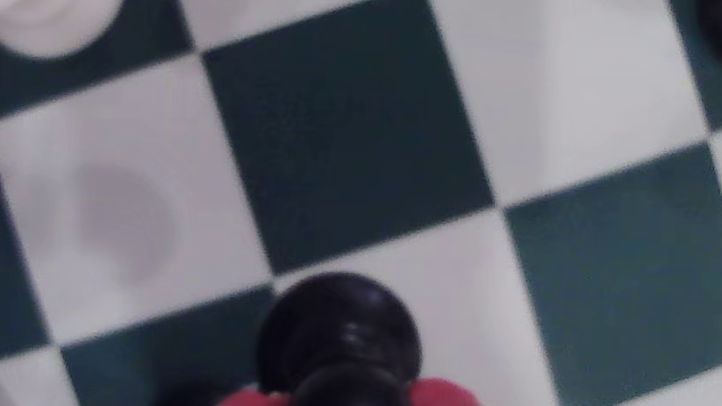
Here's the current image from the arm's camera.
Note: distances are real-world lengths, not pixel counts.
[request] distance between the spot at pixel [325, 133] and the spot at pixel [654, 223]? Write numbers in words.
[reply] Two inches.
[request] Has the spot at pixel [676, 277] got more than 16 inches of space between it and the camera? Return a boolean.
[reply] False
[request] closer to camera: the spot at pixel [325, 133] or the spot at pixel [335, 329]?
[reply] The spot at pixel [335, 329].
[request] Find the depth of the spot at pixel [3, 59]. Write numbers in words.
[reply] Seven inches.
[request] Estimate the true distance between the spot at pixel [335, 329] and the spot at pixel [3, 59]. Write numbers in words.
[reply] Three inches.
